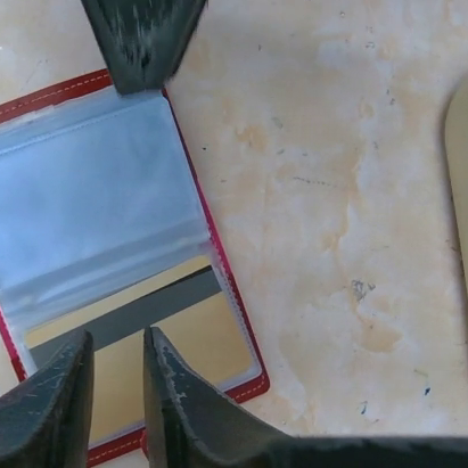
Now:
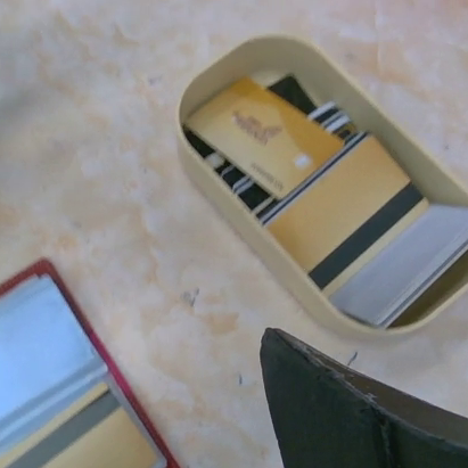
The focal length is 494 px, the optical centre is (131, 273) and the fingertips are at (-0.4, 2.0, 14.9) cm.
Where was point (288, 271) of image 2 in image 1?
out of view
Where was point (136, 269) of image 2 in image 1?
[319, 221]
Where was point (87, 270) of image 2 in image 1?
[261, 190]
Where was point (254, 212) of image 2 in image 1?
out of view
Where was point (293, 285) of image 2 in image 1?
out of view
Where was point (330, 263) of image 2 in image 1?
out of view
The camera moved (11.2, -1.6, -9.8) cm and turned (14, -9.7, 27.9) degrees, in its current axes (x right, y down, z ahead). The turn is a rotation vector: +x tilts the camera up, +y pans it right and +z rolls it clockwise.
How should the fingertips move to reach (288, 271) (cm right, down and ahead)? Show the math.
Match in image 1: out of view, so can't triangulate
Estimated depth ~ 27.2 cm
Right of the camera = (x - centre x) * depth / focal length = (288 - 131) * 27.2 / 494 = 8.6 cm
Down from the camera = (y - centre y) * depth / focal length = (271 - 273) * 27.2 / 494 = -0.1 cm
Offset = (right, down, depth) - fingertips = (8.6, -0.1, 27.2) - (-0.4, 2.0, 14.9) = (9.0, -2.1, 12.3) cm
If I closed now, would that point be between the fingertips? no
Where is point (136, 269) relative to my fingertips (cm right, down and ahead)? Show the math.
Match in image 1: (319, 221)
Lens distortion: small
Corrected for the turn = (319, 221) rotated by (-14, 9.7, -27.9) degrees = (394, 230)
Shift in x = 394 - 136 = 258 px
Pixels from centre = 394 - 131 = 263 px
Depth = (focal length * move right - pixels from centre * move ahead) / shift = (494 * 11.2 - 263 * (-9.8)) / 258 = (5532.8 - (-2577.4)) / 258 = 8110.2 / 258 = 31.4 cm
Right of the camera = (x - centre x) * depth / focal length = (136 - 131) * 31.4 / 494 = 0.3 cm
Down from the camera = (y - centre y) * depth / focal length = (269 - 273) * 31.4 / 494 = -0.3 cm
Offset = (right, down, depth) - fingertips = (0.3, -0.3, 31.4) - (-0.4, 2.0, 14.9) = (0.7, -2.3, 16.5) cm
If I closed now, would that point be between the fingertips? no
